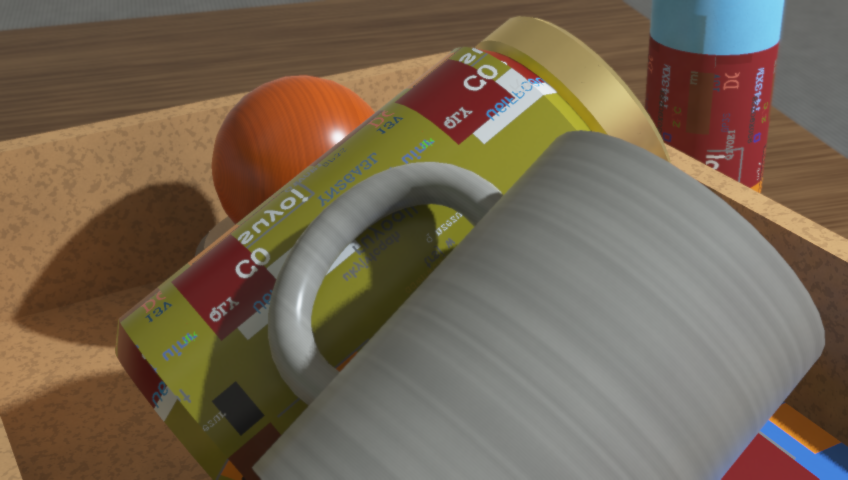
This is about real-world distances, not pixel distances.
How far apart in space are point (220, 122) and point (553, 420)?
12.07 inches

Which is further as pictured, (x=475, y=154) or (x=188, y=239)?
(x=188, y=239)

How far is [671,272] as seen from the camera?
20.8cm

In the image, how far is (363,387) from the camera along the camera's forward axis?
214 mm

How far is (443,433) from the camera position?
0.658 ft

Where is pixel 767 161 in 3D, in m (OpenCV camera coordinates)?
(0.177, -0.041, 0.592)

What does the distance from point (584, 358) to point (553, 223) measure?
1.11 inches

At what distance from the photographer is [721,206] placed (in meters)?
0.21

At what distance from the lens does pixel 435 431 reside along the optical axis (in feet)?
0.66

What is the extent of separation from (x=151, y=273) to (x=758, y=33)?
0.27 metres

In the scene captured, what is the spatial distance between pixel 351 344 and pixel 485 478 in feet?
0.26

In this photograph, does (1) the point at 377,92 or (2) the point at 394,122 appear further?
(1) the point at 377,92

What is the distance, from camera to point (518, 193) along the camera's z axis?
0.760 feet

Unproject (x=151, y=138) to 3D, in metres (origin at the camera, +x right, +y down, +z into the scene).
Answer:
(-0.110, -0.041, 0.464)

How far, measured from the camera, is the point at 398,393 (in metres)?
0.21

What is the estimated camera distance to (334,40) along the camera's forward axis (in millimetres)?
788

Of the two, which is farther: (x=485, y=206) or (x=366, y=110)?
(x=366, y=110)
